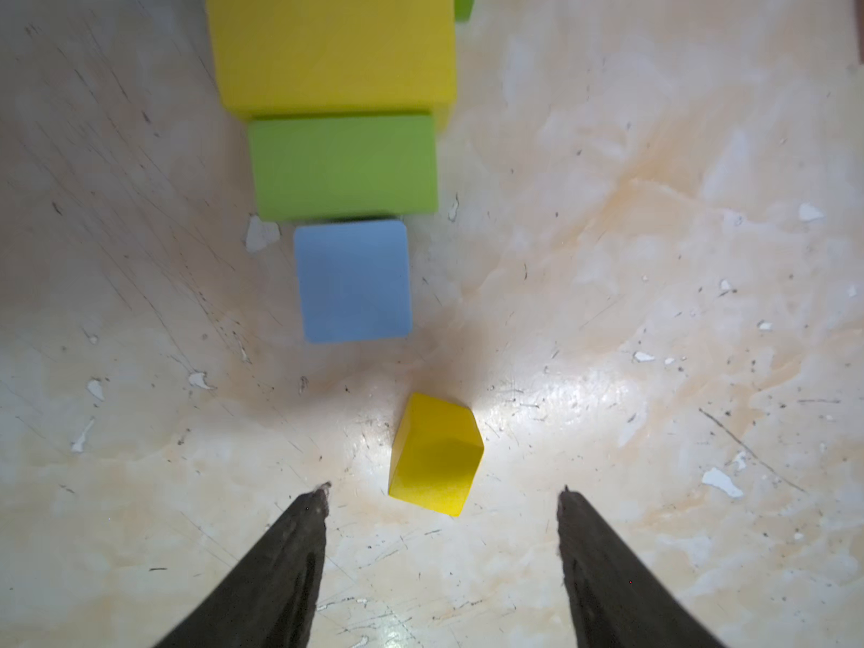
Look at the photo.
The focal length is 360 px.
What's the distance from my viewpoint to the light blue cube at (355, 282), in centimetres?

10.0 centimetres.

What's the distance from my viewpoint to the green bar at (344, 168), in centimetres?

9.8 centimetres.

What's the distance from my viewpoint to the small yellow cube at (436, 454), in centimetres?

11.4 centimetres.

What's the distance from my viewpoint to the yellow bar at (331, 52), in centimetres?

8.8 centimetres.

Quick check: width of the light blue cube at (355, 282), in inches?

1.2 inches.

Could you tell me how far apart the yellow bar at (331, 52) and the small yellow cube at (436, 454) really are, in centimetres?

10.8 centimetres.

